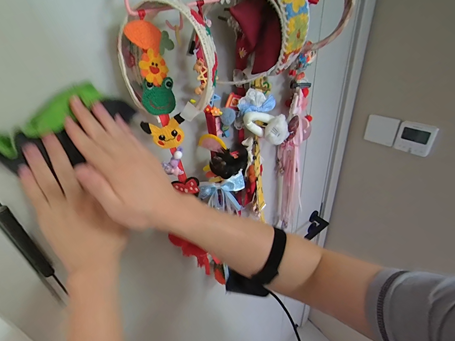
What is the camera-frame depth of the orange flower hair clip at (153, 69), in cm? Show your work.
Edge pixels: (140, 58), (167, 76)
Real size across the view ≈ 4.2 cm
Apparent size = √((167 - 140)² + (76 - 58)²) = 32 px
Focal length ≈ 240 px
Depth = focal length · real size / apparent size = 240 · 4.2 / 32 = 31.5 cm
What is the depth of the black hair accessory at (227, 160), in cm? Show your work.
Edge pixels: (209, 162), (248, 161)
Real size across the view ≈ 7.3 cm
Apparent size = √((248 - 209)² + (162 - 161)²) = 39 px
Depth = focal length · real size / apparent size = 240 · 7.3 / 39 = 44.9 cm
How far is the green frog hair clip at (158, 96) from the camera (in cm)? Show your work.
Edge pixels: (167, 76), (167, 114)
Real size across the view ≈ 5.3 cm
Apparent size = 114 - 76 = 38 px
Depth = focal length · real size / apparent size = 240 · 5.3 / 38 = 33.5 cm
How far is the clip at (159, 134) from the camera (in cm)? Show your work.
Edge pixels: (142, 129), (182, 129)
Real size across the view ≈ 5.9 cm
Apparent size = 182 - 142 = 40 px
Depth = focal length · real size / apparent size = 240 · 5.9 / 40 = 35.4 cm
